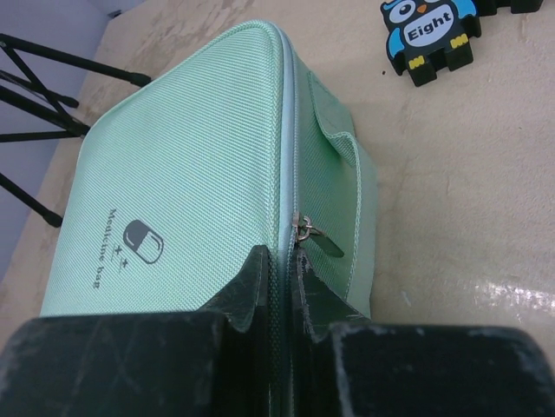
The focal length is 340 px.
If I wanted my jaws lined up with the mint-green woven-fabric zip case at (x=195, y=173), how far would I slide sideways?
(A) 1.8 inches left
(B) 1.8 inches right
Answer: A
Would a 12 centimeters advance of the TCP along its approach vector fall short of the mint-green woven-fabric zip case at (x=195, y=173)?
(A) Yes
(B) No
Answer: B
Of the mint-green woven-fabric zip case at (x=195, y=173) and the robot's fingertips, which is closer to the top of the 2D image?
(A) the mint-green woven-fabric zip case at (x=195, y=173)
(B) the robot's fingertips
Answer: A
